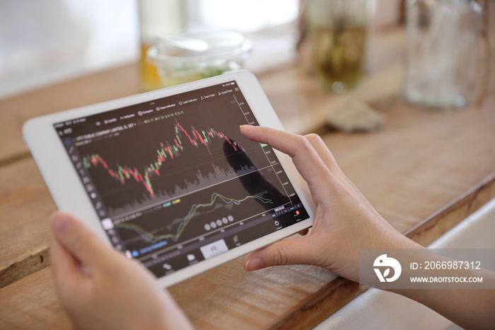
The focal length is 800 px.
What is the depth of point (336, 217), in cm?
56.2
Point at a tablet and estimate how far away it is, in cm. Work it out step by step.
Position in the image: (173, 175)
Edge pixels: (31, 151), (309, 196)
Span in the image = √((309 − 31)² + (196 − 151)²) = 282 px
Actual span ≈ 19.4 cm
Depth = focal length × actual span / span in the image = 800 × 19.4 / 282 = 55.0 cm
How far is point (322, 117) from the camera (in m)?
0.886
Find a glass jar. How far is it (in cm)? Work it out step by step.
Position in the image: (198, 56)
Edge pixels: (148, 60), (252, 47)
Span in the image = √((252 − 148)² + (60 − 47)²) = 105 px
Actual span ≈ 10.6 cm
Depth = focal length × actual span / span in the image = 800 × 10.6 / 105 = 80.8 cm
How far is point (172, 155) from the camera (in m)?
0.563
